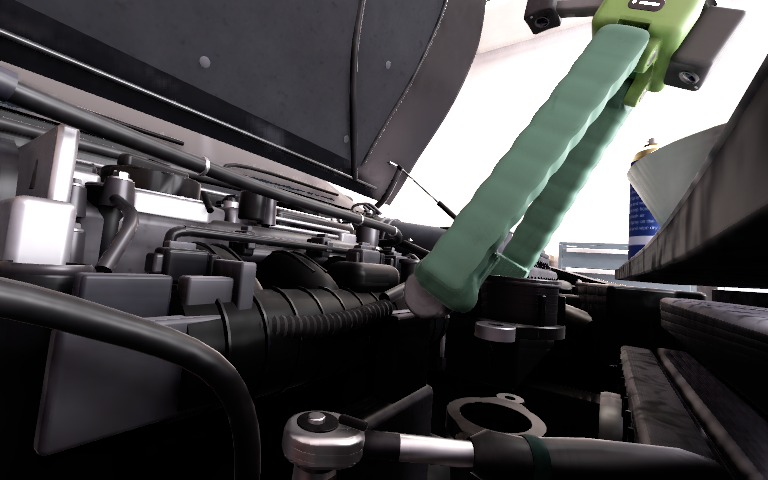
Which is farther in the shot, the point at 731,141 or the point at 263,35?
the point at 263,35

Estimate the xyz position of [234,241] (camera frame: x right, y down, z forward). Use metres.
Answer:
(-0.121, 0.001, 0.271)

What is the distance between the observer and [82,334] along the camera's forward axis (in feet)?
0.376

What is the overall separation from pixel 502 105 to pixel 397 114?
2236 mm

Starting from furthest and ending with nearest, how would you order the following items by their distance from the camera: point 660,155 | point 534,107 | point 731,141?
point 534,107
point 660,155
point 731,141

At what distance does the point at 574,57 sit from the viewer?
2.735m

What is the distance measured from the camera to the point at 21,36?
54.4cm

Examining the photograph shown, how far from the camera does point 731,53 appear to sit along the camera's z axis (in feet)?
7.249

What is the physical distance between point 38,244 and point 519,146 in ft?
0.871

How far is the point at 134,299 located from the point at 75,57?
708 millimetres

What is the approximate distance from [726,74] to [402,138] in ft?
8.164

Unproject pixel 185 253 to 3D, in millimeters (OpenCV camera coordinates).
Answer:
(-121, 8, 204)

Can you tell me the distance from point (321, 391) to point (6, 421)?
19.4cm

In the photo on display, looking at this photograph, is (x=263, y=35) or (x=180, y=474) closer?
(x=180, y=474)

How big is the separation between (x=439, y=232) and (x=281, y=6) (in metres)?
0.660

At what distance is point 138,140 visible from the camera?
21.5 cm

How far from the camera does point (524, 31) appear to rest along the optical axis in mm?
2865

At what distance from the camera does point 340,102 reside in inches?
40.53

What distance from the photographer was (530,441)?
157mm

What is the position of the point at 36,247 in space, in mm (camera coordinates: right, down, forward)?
(-175, 4, 169)

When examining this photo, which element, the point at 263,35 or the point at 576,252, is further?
the point at 576,252

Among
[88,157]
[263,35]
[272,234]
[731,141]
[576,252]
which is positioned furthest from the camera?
[576,252]

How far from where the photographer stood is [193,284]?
182mm
